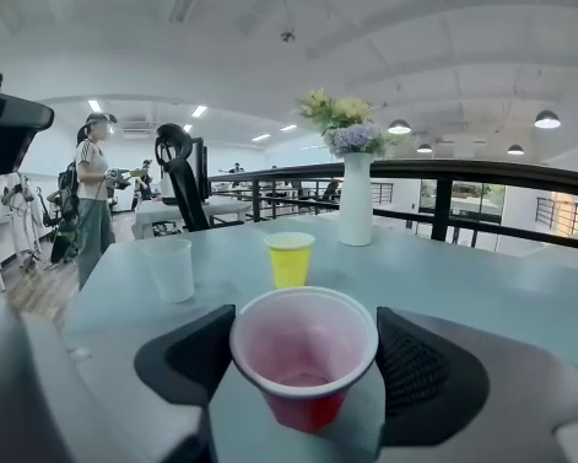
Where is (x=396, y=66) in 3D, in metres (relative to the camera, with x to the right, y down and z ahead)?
(2.187, -3.427, 2.667)

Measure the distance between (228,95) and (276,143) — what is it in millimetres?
2680

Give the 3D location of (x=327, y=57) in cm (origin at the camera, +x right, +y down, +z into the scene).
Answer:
(70.5, -355.2, 285.4)

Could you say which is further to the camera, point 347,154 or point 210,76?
point 210,76

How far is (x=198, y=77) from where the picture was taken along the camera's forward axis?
2.147 metres

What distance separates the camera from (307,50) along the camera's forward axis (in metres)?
2.738

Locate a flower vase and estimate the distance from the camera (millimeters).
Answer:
(355, 205), 456 millimeters

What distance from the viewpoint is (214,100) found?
2.442 m

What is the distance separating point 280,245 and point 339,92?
5.011 metres

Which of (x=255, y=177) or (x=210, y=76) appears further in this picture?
(x=210, y=76)

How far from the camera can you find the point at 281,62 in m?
2.715

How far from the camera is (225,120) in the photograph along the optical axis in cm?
456.6

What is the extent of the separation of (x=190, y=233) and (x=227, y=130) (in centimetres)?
516.5

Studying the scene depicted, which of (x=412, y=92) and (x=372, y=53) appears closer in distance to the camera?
(x=372, y=53)

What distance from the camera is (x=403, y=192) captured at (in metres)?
5.844

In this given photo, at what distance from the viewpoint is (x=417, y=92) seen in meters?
3.160

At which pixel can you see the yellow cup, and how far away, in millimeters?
(290, 259), 261 millimeters

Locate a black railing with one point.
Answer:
[527, 173]

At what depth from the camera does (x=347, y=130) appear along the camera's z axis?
354 millimetres

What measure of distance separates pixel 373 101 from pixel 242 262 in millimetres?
5483

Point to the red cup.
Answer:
(303, 365)
